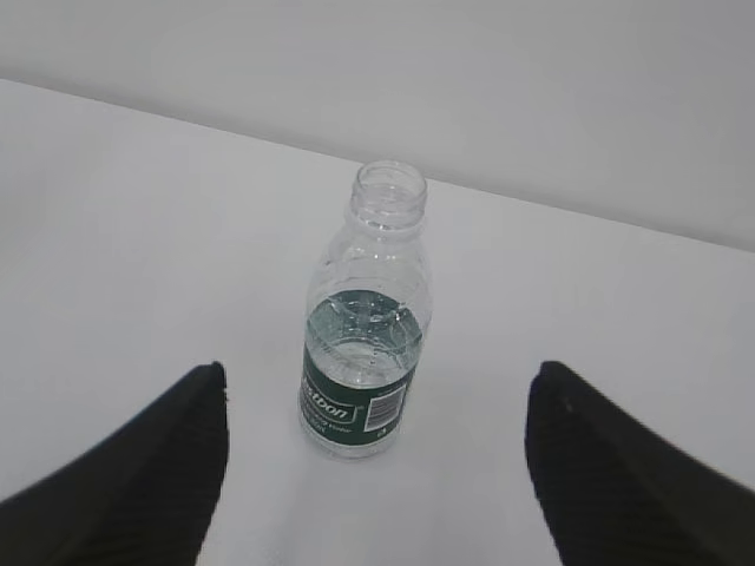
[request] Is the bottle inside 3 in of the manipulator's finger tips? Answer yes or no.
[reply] No.
